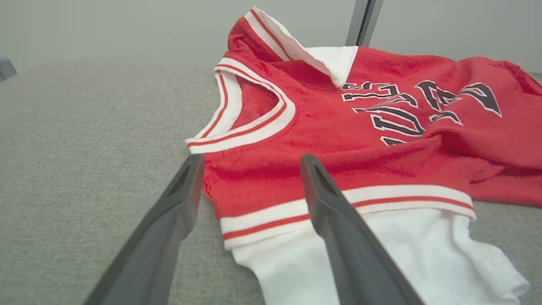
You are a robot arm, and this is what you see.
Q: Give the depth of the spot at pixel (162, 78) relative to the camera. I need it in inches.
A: Roughly 11.7 inches.
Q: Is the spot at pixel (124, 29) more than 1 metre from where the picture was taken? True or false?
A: False.
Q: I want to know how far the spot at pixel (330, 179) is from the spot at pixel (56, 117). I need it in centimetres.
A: Roughly 27.0 centimetres.
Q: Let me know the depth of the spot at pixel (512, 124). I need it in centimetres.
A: Roughly 22.9 centimetres.
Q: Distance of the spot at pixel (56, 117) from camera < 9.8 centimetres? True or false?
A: False.
